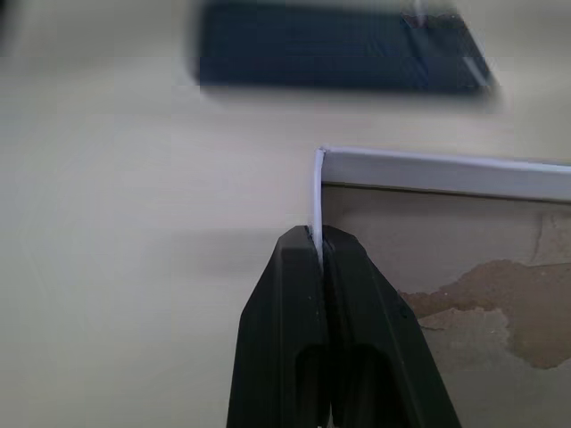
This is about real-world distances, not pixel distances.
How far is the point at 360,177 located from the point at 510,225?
0.06 m

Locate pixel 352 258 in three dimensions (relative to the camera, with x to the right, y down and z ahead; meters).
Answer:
(0.015, 0.009, 0.073)

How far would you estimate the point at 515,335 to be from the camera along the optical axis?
0.348ft

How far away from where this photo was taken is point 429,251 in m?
0.11

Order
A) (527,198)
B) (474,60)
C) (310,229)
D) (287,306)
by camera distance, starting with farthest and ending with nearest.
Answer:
1. (474,60)
2. (527,198)
3. (310,229)
4. (287,306)

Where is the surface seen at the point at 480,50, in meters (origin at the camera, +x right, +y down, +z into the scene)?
(0.117, -0.096, 0.206)

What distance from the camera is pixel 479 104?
0.18 m

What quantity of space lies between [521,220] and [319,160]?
0.259 ft

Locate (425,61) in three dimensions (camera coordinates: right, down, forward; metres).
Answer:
(0.081, -0.085, 0.197)

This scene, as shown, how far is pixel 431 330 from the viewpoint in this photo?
0.10 m

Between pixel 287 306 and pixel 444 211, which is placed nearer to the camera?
pixel 287 306

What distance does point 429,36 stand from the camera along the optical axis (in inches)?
8.19

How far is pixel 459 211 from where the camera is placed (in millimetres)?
120

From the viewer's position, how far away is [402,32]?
0.682ft

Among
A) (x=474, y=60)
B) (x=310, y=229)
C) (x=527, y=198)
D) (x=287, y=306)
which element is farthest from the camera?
(x=474, y=60)

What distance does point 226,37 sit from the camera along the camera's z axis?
0.624ft

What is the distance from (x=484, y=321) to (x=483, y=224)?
0.108 feet

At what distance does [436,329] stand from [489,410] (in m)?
0.03

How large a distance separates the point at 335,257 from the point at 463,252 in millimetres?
63

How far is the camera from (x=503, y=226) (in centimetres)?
12.0

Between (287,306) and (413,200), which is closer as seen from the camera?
(287,306)

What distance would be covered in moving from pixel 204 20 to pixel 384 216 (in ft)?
0.51

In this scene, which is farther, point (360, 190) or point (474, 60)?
point (474, 60)
